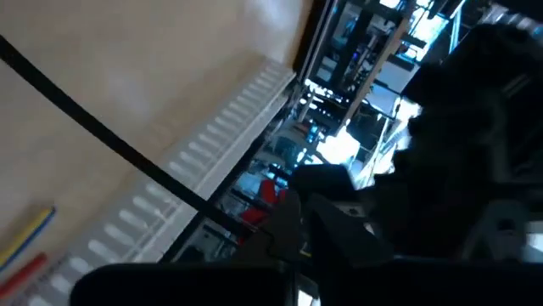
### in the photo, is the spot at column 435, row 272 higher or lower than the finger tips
Lower.

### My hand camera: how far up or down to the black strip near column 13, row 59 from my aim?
2.1in up.

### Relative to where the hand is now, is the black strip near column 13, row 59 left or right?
Left.

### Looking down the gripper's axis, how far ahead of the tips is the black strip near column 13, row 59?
Around 0.7in.

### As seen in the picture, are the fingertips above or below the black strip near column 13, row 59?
Below.

